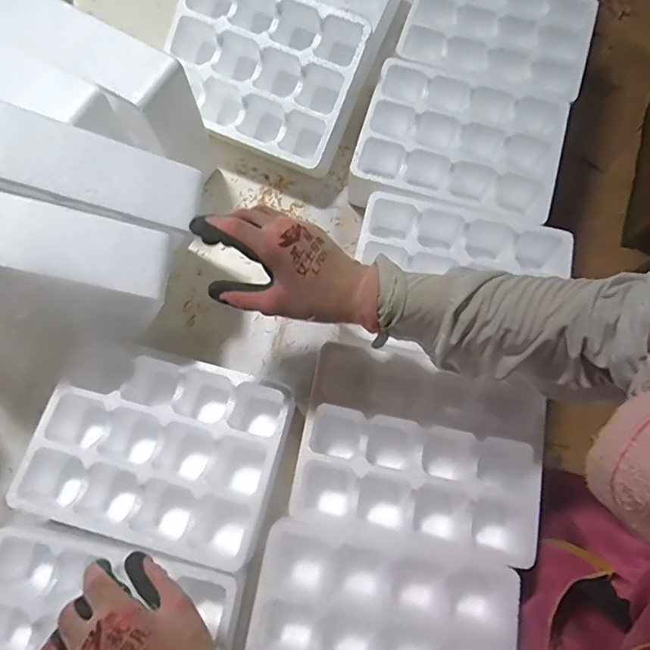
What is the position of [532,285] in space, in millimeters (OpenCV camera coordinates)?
(159, -31, 373)

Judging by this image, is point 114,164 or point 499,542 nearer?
point 114,164

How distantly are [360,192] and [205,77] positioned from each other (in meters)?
0.241

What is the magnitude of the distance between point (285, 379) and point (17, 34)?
46.0 centimetres

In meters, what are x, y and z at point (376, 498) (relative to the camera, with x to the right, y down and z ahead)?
(0.057, 0.189, 0.528)

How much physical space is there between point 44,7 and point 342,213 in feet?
1.284

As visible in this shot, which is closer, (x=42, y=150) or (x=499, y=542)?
(x=42, y=150)

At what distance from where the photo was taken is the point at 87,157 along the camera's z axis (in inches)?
16.88

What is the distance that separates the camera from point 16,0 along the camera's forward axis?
50.9cm

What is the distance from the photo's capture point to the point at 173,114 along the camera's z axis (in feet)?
1.713

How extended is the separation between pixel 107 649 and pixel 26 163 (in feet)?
1.208

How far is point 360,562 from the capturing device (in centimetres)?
51.5

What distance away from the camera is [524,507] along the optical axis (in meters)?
0.483

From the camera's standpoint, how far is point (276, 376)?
1.908ft

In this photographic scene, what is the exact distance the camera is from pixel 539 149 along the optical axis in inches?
24.06

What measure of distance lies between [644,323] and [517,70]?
473mm

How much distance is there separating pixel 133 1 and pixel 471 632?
3.156 ft

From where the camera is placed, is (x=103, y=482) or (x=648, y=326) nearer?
(x=648, y=326)

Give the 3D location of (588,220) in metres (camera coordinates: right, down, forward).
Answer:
(0.799, -0.316, 1.472)

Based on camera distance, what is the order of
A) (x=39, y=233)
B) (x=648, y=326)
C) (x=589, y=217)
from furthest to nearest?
(x=589, y=217), (x=39, y=233), (x=648, y=326)

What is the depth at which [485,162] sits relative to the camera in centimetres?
59.8

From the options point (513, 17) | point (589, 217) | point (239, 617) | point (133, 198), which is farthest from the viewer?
point (589, 217)

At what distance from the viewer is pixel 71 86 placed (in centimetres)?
48.4
